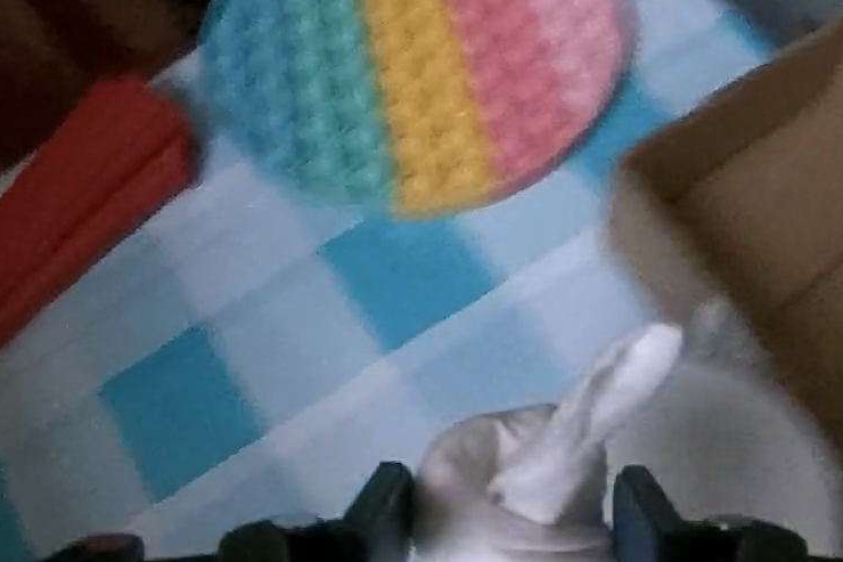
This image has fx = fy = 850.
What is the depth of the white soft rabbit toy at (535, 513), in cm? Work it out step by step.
Real span ~ 3.2 cm
Edge pixels: (417, 491), (606, 527)
Apparent span = sqrt((606 - 417)**2 + (527 - 491)**2) = 192 px
Depth = focal length * real span / apparent span = 850 * 3.2 / 192 = 14.2 cm
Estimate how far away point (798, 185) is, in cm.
34.7
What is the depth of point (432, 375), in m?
0.32
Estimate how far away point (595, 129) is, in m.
0.36
